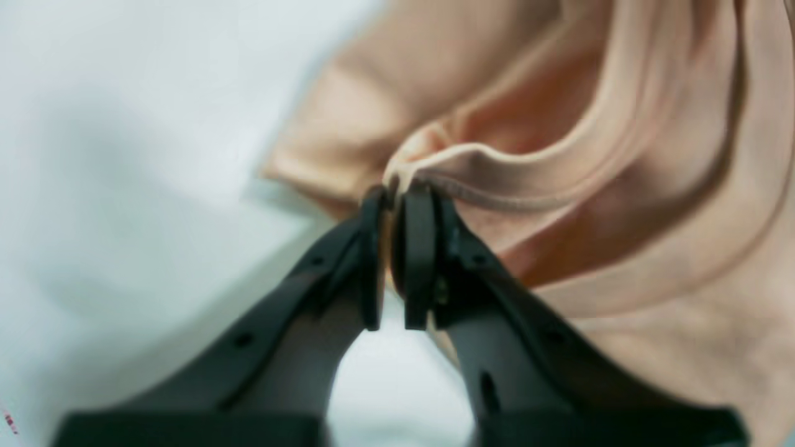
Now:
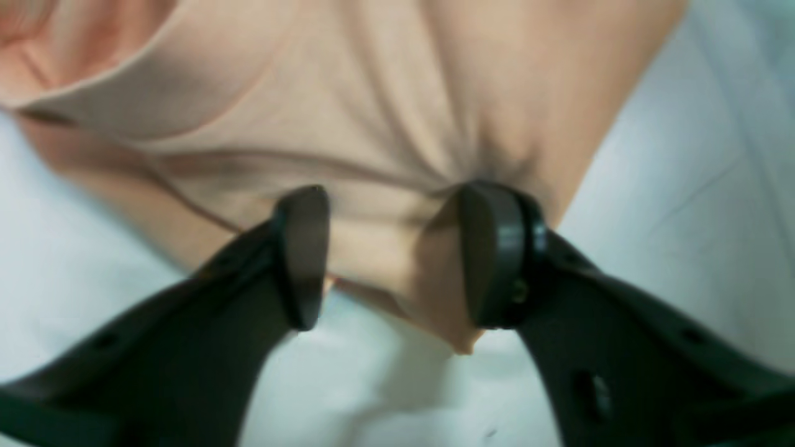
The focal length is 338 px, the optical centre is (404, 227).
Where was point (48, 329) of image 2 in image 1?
[356, 408]
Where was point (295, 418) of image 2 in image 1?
out of view
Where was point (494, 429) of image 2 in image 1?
out of view
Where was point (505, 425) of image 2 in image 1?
out of view
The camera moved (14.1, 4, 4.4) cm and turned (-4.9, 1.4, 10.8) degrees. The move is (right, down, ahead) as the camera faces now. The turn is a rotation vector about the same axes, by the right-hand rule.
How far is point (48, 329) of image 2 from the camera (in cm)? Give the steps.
Match in image 1: (356, 408)
Lens distortion: too large to triangulate
Depth by eye ~ 14.3 cm
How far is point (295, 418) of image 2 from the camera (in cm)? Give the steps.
Match in image 1: out of view, so can't triangulate
Depth by eye ~ 14.3 cm
